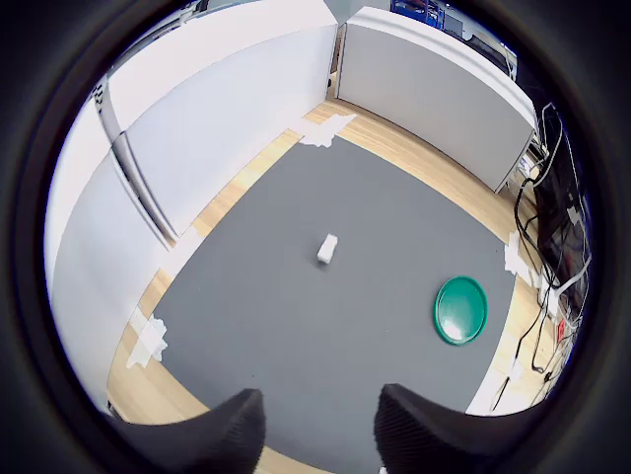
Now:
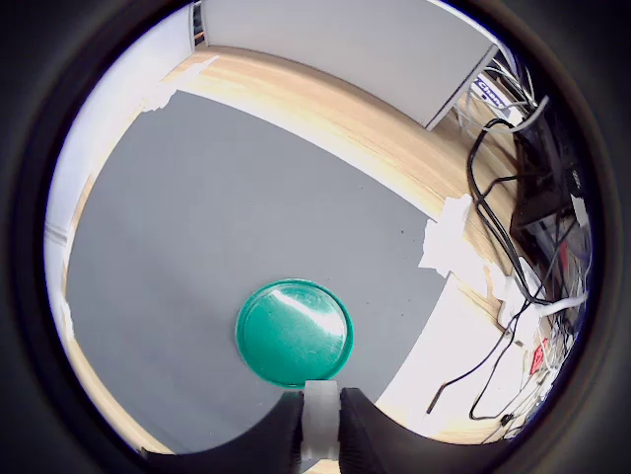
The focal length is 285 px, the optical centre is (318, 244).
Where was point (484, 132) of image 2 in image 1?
[521, 190]
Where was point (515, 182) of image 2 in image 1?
[536, 219]
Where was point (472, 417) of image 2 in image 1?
[533, 367]
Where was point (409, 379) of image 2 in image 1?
[507, 333]
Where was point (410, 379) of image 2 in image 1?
[508, 333]
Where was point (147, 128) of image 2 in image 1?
[317, 161]
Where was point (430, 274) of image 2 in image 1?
[509, 273]
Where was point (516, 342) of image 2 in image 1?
[547, 315]
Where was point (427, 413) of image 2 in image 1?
[515, 358]
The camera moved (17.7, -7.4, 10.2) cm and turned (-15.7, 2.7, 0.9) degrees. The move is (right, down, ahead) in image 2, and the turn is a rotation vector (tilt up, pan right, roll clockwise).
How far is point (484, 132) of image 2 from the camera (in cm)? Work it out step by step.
Same point in image 1: (521, 190)
Lens distortion: too large to triangulate
Estimated depth ≈ 23.1 cm
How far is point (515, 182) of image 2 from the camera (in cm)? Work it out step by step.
Same point in image 1: (536, 219)
Lens distortion: too large to triangulate
Estimated depth ≈ 25.9 cm
